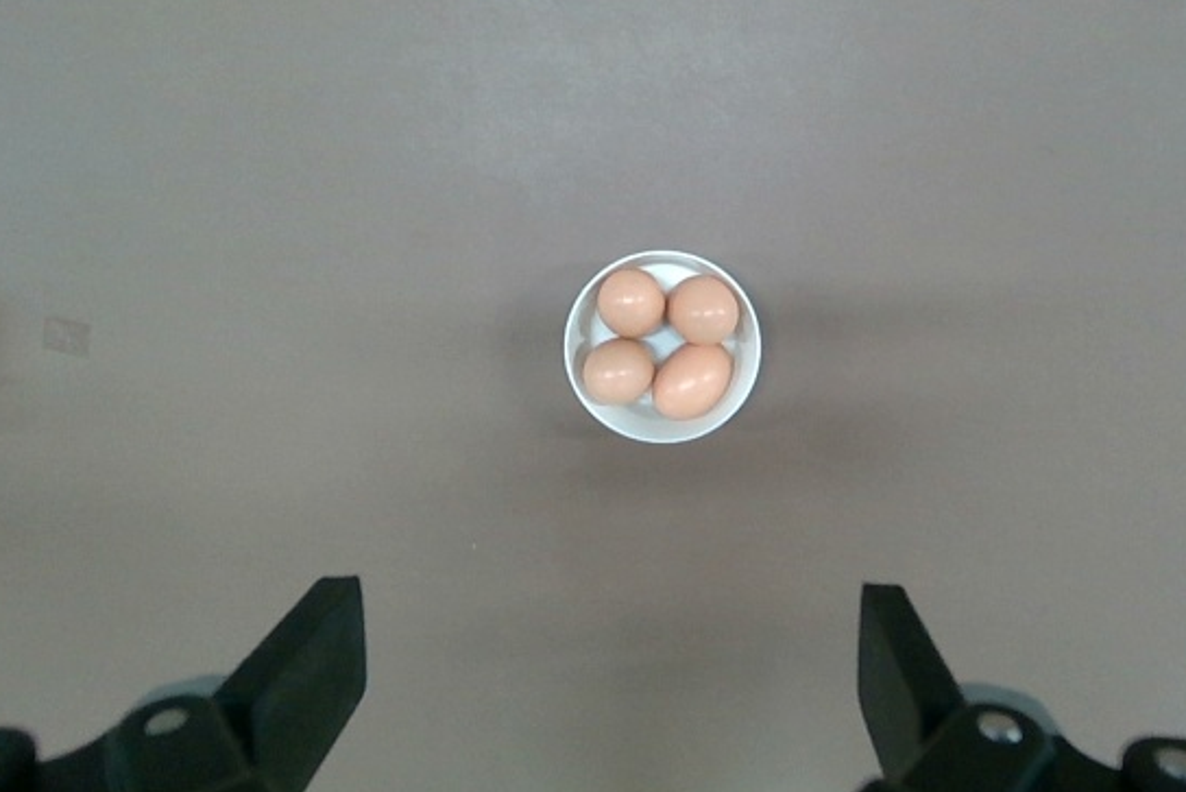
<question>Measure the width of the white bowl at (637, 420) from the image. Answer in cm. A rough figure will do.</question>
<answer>12 centimetres</answer>
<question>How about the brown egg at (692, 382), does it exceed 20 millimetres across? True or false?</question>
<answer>true</answer>
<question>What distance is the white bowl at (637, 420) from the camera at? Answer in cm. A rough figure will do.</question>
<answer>52 centimetres</answer>
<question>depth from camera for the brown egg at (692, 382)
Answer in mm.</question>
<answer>511 millimetres</answer>
